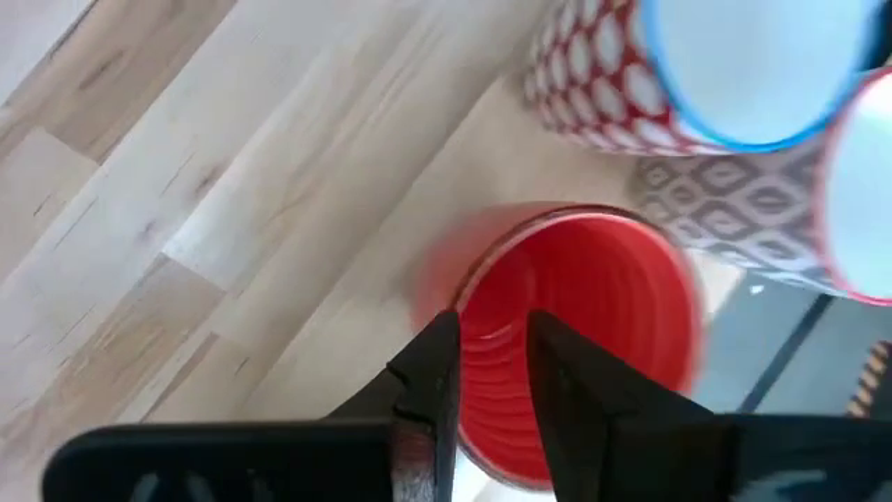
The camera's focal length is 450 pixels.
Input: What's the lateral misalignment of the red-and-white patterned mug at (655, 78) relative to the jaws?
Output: About 4.7 centimetres right, I think.
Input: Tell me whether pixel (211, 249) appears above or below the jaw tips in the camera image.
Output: Pixel (211, 249) appears above the jaw tips in the camera image.
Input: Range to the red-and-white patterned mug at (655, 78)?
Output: The depth is 12.8 centimetres.
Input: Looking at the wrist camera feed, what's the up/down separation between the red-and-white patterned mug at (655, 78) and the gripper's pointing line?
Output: The red-and-white patterned mug at (655, 78) is 5.7 centimetres up.
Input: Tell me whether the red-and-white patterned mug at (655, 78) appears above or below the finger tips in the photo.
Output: In the photo, the red-and-white patterned mug at (655, 78) is above the finger tips.
